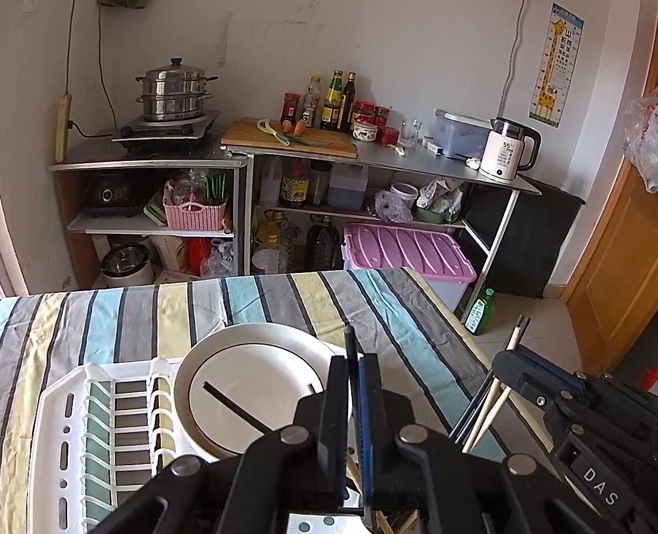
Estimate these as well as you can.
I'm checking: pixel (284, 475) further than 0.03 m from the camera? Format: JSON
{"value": true}
